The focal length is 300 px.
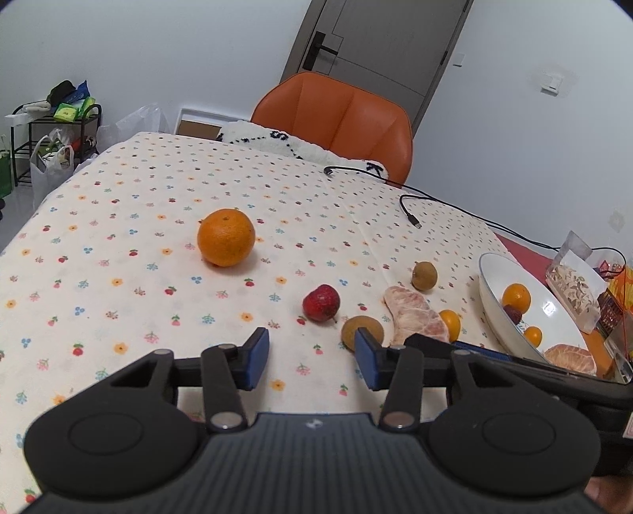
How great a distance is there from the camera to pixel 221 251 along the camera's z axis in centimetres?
19.0

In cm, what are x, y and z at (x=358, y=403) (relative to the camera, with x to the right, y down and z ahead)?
(2.6, 8.1, 15.6)

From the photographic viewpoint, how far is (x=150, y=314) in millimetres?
153

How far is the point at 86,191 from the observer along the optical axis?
0.703 ft

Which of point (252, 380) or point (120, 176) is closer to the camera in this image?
point (252, 380)

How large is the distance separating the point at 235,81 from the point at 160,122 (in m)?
0.46

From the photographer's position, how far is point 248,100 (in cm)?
140.1

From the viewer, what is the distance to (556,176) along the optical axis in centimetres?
77.4

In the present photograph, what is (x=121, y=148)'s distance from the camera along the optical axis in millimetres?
301

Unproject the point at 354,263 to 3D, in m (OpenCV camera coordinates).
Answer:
(0.037, -0.001, 0.272)

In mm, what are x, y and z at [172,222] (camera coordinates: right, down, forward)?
(-119, -36, 226)

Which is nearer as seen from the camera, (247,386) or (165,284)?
(247,386)

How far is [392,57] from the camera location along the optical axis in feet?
4.38

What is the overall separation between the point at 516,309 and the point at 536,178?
95.2 cm

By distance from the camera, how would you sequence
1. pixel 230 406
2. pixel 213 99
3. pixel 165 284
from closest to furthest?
pixel 230 406 → pixel 165 284 → pixel 213 99

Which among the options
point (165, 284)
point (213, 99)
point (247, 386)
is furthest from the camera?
point (213, 99)

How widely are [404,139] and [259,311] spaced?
0.75 metres

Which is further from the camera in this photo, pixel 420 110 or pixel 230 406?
pixel 420 110

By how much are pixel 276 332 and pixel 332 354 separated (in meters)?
0.04

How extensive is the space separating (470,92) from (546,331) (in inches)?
56.85

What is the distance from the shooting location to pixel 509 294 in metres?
0.29

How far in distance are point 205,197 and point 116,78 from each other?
161.0cm

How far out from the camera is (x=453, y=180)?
1322 mm
